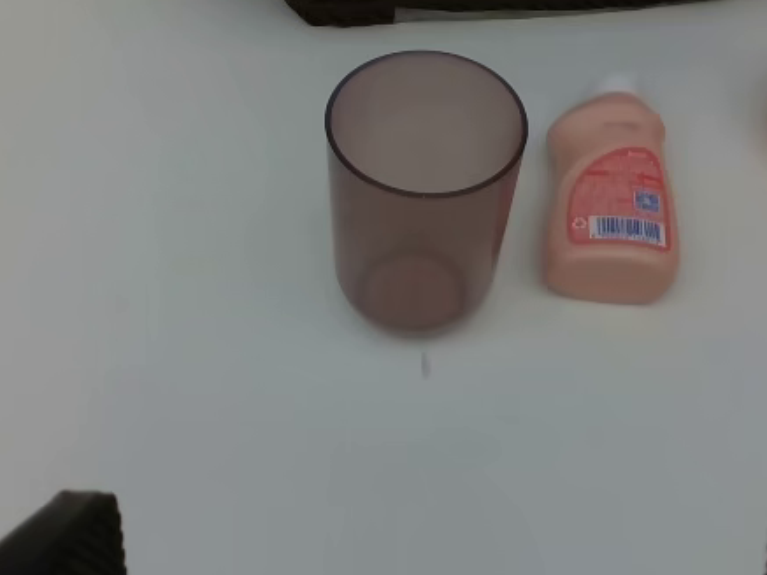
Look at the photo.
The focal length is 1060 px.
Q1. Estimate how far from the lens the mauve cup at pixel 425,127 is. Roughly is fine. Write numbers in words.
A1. three hundred seventy-five millimetres

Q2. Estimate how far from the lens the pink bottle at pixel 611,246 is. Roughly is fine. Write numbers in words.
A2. four hundred fifteen millimetres

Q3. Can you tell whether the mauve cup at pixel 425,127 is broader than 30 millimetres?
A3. yes

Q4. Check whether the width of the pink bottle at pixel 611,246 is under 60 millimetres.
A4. yes

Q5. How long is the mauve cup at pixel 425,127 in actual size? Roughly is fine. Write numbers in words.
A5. one hundred eight millimetres

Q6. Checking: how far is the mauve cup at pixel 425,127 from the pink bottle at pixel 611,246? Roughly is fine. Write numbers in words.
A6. ninety-three millimetres

